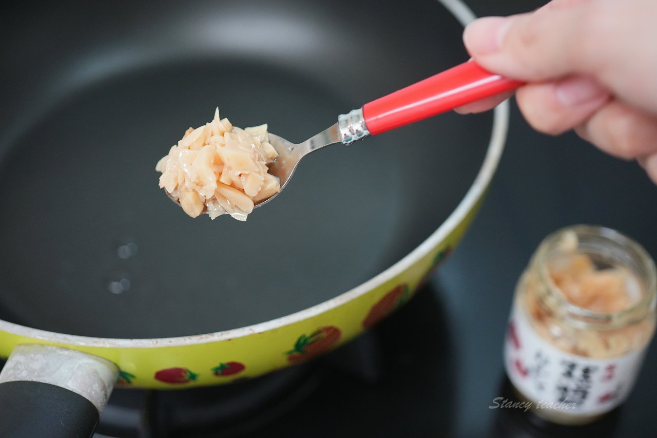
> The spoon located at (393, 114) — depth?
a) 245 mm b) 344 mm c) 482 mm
b
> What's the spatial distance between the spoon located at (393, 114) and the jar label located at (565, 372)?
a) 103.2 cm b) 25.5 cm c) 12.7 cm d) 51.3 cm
c
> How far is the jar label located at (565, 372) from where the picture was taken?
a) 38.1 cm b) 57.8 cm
a
